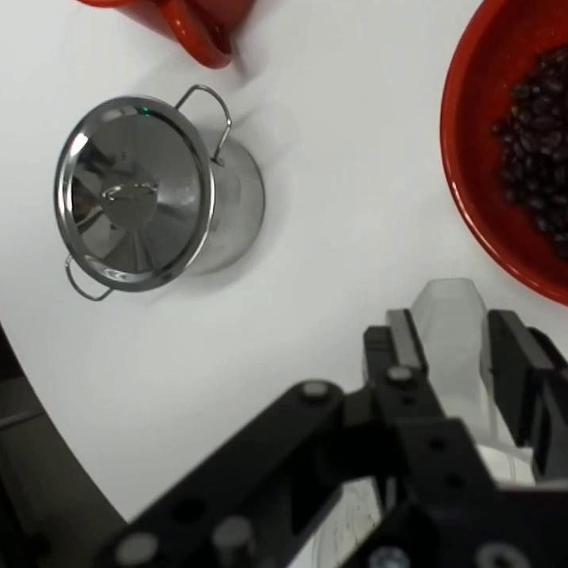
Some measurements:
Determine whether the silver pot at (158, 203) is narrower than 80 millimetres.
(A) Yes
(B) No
B

